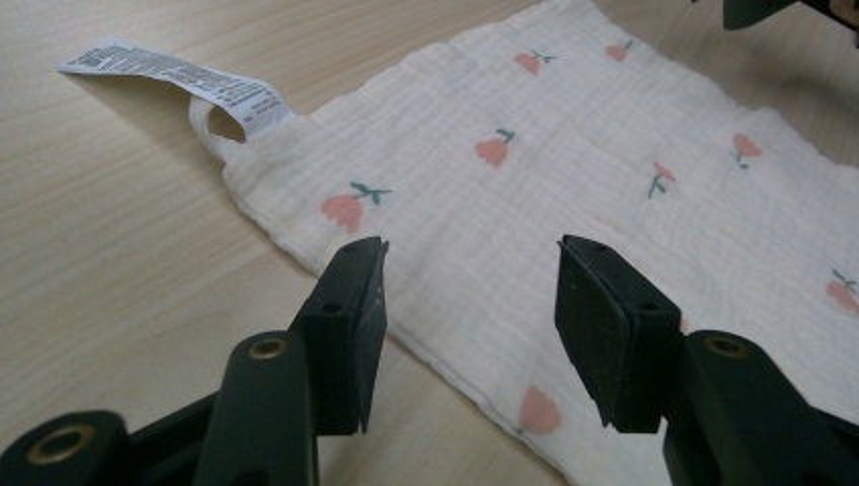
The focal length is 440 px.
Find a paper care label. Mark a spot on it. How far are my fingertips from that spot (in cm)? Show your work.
Where the fingertips would meet: at (467, 272), depth ≈ 11.4 cm
Paper care label: at (242, 96), depth ≈ 17.5 cm
Ahead = object depth − fingertip depth = 17.5 − 11.4 = 6.1 cm
Right of the fingertips ≈ -8.5 cm
Down from the fingertips ≈ -6.6 cm
Distance = √(ahead² + right² + down²) = √(6.1² + (-8.5)² + (-6.6)²) = 12.4 cm
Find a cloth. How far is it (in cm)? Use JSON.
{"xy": [535, 134], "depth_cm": 22.0}
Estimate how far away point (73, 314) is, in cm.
12.7
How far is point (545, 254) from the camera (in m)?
0.180
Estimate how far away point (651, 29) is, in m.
0.317
